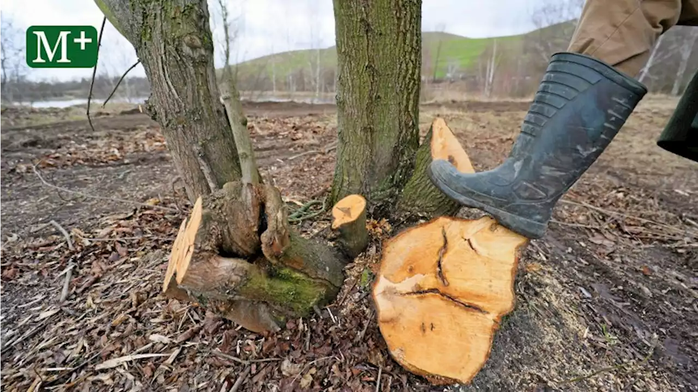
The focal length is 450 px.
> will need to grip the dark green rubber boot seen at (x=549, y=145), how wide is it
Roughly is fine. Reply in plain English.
The breadth of the dark green rubber boot seen at (x=549, y=145) is about 11 centimetres.
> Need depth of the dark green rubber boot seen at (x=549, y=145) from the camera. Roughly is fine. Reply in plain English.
Measured from the camera, the dark green rubber boot seen at (x=549, y=145) is 64 centimetres away.
